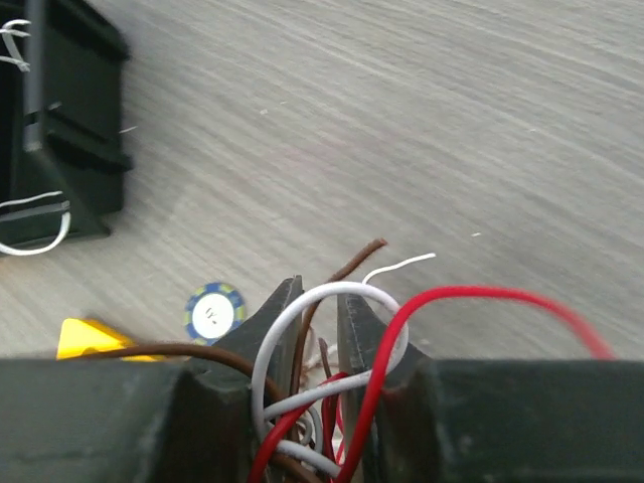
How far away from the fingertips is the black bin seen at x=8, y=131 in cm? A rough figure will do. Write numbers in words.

thirty-three centimetres

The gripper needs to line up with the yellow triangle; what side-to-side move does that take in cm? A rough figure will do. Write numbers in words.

fifteen centimetres left

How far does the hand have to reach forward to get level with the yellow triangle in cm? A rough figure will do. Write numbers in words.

five centimetres

